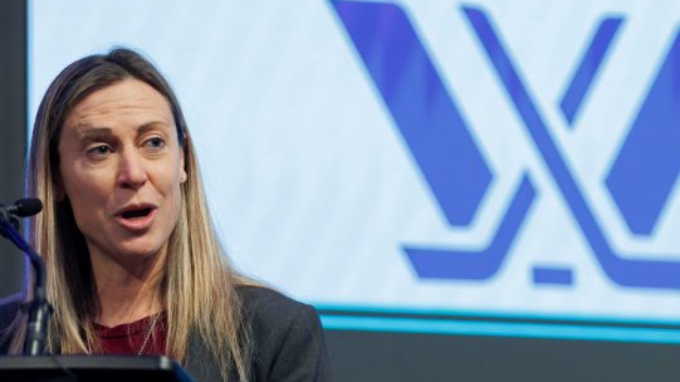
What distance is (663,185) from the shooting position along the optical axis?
7280mm

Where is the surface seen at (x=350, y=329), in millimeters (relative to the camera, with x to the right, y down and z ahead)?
(26, 358, 7096)

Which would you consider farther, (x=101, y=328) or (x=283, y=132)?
(x=283, y=132)

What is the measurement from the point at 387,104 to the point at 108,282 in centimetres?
218

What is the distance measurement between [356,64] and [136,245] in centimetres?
235

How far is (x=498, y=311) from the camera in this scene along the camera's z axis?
712 centimetres

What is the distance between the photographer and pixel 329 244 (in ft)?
23.3

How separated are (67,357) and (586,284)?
423 centimetres

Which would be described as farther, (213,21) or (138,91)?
(213,21)

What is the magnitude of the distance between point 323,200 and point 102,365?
412 cm

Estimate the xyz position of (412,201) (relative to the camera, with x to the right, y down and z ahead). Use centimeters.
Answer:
(19, 3, 716)

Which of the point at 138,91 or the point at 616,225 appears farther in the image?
the point at 616,225

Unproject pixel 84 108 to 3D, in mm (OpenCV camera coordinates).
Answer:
(-475, -153, 5132)

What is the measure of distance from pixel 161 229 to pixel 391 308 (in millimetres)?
2154

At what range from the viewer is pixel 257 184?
7118 mm

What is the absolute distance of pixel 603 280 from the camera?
282 inches

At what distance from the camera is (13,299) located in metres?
5.38

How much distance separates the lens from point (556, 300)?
23.4 feet

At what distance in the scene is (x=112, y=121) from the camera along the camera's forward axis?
5.05 meters

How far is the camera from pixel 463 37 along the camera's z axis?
287 inches

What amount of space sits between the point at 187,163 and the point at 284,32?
2058mm
